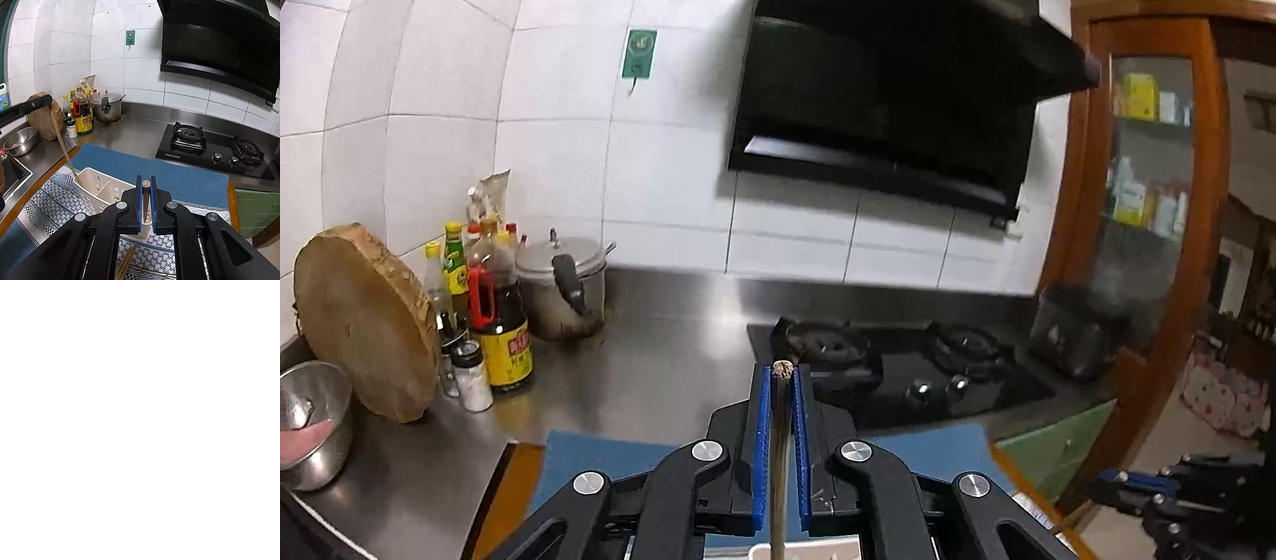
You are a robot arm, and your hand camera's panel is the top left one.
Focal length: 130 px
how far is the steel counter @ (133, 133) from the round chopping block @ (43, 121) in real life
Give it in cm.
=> 58.5 centimeters or so.
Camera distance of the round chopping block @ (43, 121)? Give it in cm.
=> The camera is 64.8 centimeters from the round chopping block @ (43, 121).
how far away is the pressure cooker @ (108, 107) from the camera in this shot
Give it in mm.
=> Roughly 803 millimeters.
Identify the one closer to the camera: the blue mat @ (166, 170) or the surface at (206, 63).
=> The blue mat @ (166, 170), by the look of it.
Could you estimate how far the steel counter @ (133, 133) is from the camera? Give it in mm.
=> 823 millimeters, roughly.
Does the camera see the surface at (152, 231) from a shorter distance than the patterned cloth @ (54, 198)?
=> yes
